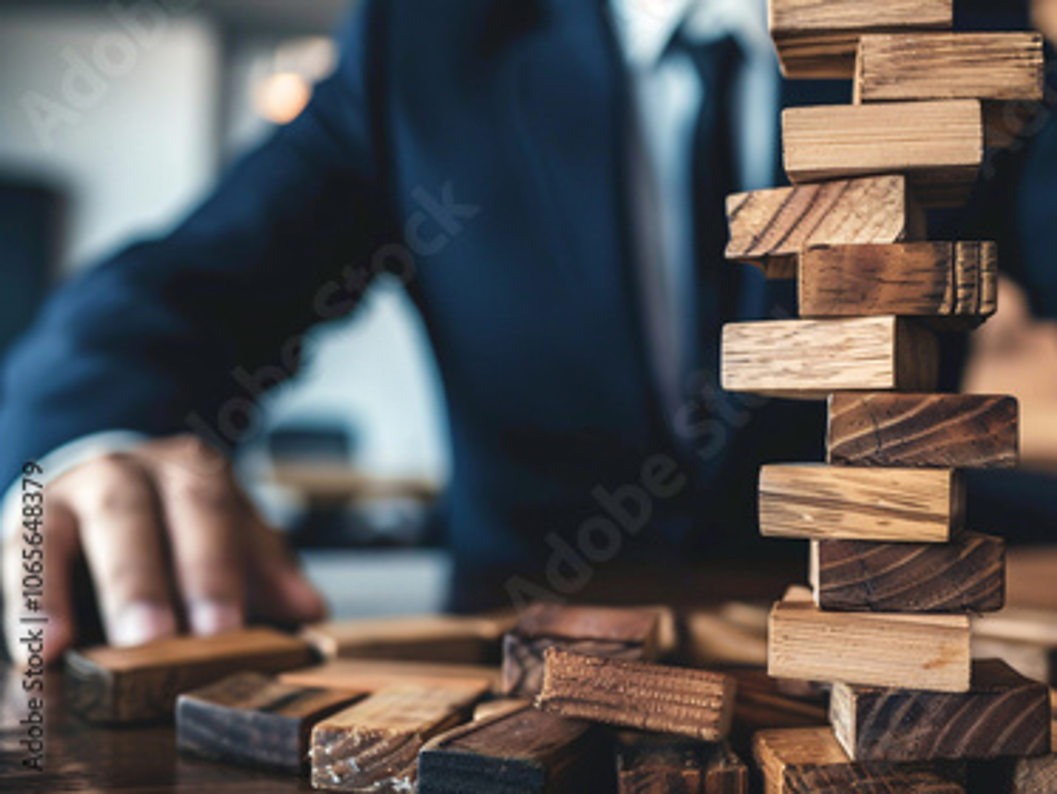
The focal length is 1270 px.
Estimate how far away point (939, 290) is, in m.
0.406
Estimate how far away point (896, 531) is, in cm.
40.2
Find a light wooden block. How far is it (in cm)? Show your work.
Position in the image: (828, 358)
Endpoints: (724, 358), (939, 355)
Apparent size = sqrt((939 - 724)^2 + (358 - 355)^2) = 215 px
True size: about 7.0 cm
Distance from the camera = focal length * true size / apparent size = 1270 * 7.0 / 215 = 41.3 cm
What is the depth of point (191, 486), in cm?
66.4
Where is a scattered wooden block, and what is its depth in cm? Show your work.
Position in the image: (168, 670)
Endpoints: (69, 693), (304, 645)
Apparent size = sqrt((304 - 69)^2 + (693 - 645)^2) = 240 px
True size: about 9.2 cm
Distance from the camera = focal length * true size / apparent size = 1270 * 9.2 / 240 = 48.7 cm
